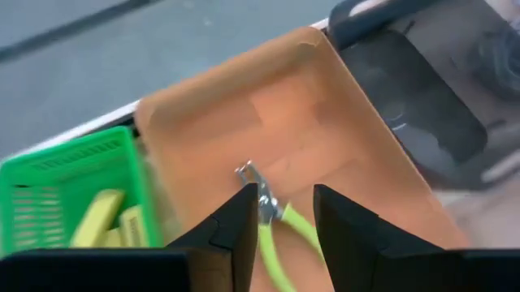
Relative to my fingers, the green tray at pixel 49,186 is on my left.
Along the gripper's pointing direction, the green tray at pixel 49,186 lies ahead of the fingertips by 13.3 centimeters.
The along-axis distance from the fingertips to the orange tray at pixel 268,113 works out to 20.2 centimeters.
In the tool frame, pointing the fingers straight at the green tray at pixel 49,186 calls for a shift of 22.3 centimeters to the left and 6.9 centimeters down.
